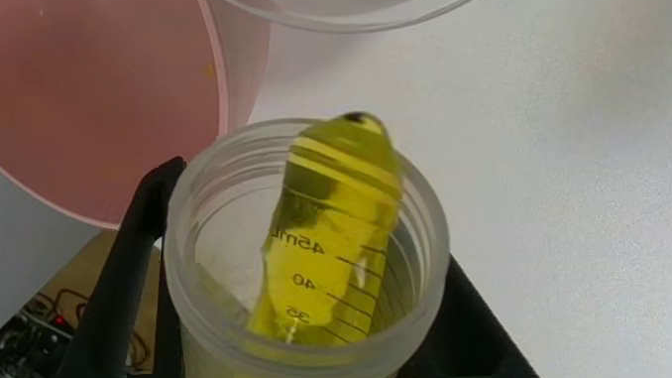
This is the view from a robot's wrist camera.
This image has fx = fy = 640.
Query: Need to know how much deeper the point at (421, 158) is than the point at (431, 9).
(A) 3.7 cm
(B) 2.3 cm
Result: A
Query: Need depth of the point at (655, 30) from the camera.
(A) 33.4 cm
(B) 19.1 cm
Result: B
Query: What's the camera's distance to the point at (436, 127)?
(A) 38.5 cm
(B) 23.6 cm
Result: B
